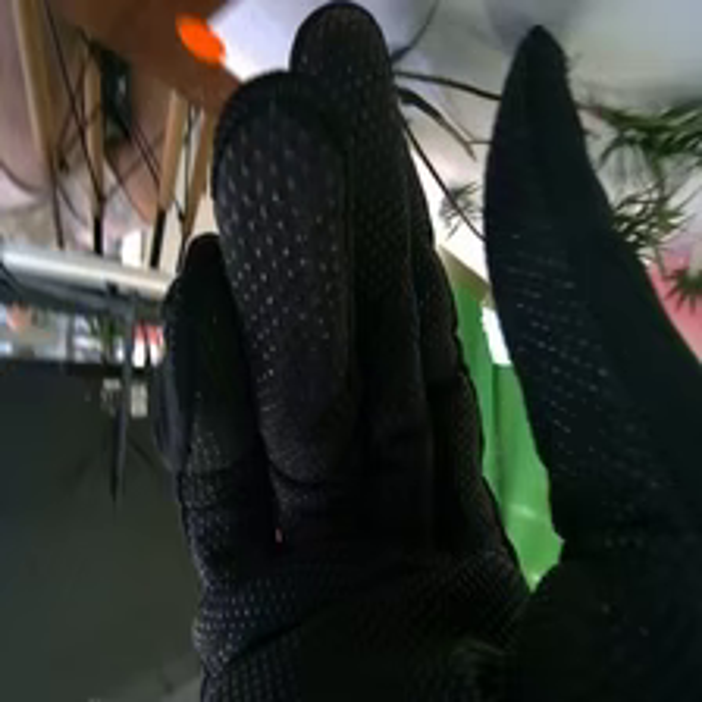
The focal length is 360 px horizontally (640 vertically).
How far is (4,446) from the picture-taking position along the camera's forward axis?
562 millimetres

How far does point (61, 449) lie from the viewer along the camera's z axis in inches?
23.95

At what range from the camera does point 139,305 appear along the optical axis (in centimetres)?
61.8

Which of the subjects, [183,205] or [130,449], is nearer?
[130,449]

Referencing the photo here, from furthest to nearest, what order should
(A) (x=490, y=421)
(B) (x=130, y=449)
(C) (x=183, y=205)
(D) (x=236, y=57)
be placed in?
(A) (x=490, y=421) → (C) (x=183, y=205) → (B) (x=130, y=449) → (D) (x=236, y=57)

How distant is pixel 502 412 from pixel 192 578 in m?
1.057

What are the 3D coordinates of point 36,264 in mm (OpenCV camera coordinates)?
(-463, -69, 510)

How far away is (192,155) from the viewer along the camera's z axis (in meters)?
0.896

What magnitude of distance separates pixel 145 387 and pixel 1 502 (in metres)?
0.223

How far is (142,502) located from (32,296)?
10.79 inches

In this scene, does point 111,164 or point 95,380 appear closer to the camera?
point 95,380

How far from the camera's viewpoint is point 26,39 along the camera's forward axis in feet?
2.094

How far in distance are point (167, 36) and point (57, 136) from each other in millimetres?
834

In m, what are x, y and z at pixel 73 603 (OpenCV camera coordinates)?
(-0.491, 0.250, 0.614)

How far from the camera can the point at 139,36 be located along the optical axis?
111 mm

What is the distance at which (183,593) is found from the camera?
0.748 m

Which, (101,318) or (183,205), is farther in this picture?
(183,205)

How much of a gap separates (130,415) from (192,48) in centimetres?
66.7

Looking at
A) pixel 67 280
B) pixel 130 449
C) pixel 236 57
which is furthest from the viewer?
pixel 130 449

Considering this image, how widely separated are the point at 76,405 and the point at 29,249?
18.2cm

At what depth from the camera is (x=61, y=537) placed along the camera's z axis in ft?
1.986

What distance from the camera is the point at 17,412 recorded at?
1.879 ft

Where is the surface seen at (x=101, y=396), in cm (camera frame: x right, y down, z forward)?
(-46.8, 4.9, 65.0)
